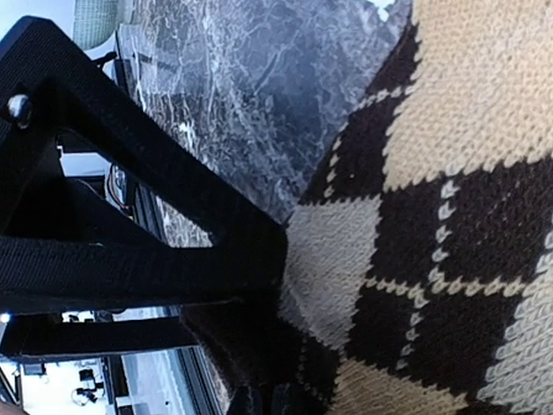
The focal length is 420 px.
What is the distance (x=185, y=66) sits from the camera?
0.197 meters

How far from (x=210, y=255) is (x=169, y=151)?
0.079ft

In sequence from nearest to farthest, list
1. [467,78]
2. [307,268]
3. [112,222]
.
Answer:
[467,78] < [307,268] < [112,222]

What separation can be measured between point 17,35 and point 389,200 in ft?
0.273

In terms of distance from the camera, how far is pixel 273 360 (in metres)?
0.102

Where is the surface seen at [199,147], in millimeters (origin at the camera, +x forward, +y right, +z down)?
(182, -34, -26)

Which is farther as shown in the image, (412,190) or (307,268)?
(307,268)

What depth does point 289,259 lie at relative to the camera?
10.4 cm

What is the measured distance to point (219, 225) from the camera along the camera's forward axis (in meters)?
0.088

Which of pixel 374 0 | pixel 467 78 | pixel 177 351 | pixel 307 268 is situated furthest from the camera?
pixel 177 351

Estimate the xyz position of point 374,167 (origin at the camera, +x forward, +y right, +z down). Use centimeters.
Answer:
(7.1, 1.7, -0.7)

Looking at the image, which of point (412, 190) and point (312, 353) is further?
point (312, 353)

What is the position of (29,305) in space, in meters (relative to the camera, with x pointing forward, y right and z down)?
(0.065, -0.044, 0.018)

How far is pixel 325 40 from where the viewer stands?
0.297 feet

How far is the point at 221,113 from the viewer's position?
6.08 inches

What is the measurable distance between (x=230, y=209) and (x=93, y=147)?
0.035m

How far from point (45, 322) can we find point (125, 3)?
364 mm

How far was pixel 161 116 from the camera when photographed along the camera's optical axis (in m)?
0.256

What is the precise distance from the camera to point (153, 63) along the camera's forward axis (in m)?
0.277

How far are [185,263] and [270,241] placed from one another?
21 millimetres

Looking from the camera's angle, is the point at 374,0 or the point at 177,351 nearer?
the point at 374,0

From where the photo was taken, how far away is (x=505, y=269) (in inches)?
1.89

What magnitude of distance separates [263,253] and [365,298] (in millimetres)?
26
